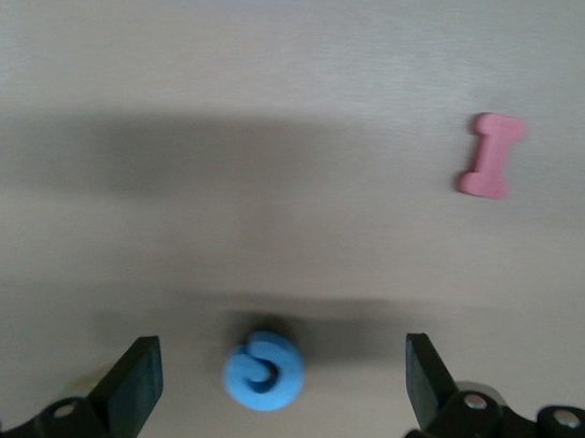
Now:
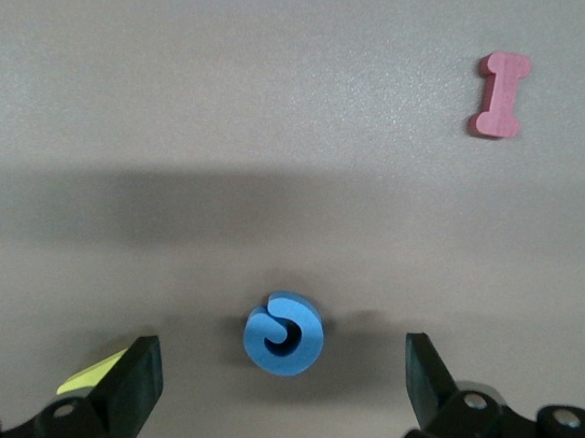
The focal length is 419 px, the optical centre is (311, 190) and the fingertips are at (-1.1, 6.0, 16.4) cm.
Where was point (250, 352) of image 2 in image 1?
[231, 389]
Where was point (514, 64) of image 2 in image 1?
[508, 127]
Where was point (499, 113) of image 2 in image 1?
[488, 174]
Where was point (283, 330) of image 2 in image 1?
[263, 371]
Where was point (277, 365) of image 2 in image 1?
[258, 400]
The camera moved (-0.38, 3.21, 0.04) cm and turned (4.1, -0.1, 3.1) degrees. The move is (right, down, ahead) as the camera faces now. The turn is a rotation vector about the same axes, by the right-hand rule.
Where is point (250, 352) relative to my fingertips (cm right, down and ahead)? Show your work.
Same point in image 1: (231, 389)
Lens distortion: small
Without the rotation = (231, 389) rotated by (-4.1, 0.1, -3.1) degrees = (241, 431)
Disparity in y = 431 − 352 = 79 px
Pixels from centre = 431 − 190 = 241 px
Depth = (focal length × move down − pixels from centre × move ahead) / disparity = (419 × 3.21 − 241 × 0.04) / 79 = (1344.99 − 9.64) / 79 = 1335.35 / 79 = 16.9 cm
Right of the camera = (x − centre x) × depth / focal length = (250 − 311) × 16.9 / 419 = -2.5 cm
Down from the camera = (y − centre y) × depth / focal length = (352 − 190) × 16.9 / 419 = 6.5 cm
From the fingertips = (right, down, depth) − fingertips = (-2.5, 6.5, 16.9) − (-1.1, 6.0, 16.4) = (-1.4, 0.5, 0.5) cm
Would closing now pinch that exact spot? yes
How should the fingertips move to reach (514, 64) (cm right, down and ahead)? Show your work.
Same point in image 1: (508, 127)
Lens distortion: small
Without the rotation = (508, 127) rotated by (-4.1, 0.1, -3.1) degrees = (504, 147)
Disparity in y = 147 − 64 = 83 px
Pixels from centre = 147 − 190 = -43 px
Depth = (focal length × move down − pixels from centre × move ahead) / disparity = (419 × 3.21 − (-43) × 0.04) / 83 = (1344.99 − (-1.72)) / 83 = 1346.71 / 83 = 16.2 cm
Right of the camera = (x − centre x) × depth / focal length = (514 − 311) × 16.2 / 419 = 7.8 cm
Down from the camera = (y − centre y) × depth / focal length = (64 − 190) × 16.2 / 419 = -4.9 cm
From the fingertips = (right, down, depth) − fingertips = (7.8, -4.9, 16.2) − (-1.1, 6.0, 16.4) = (8.9, -10.9, -0.2) cm
Would closing now pinch that exact spot? no
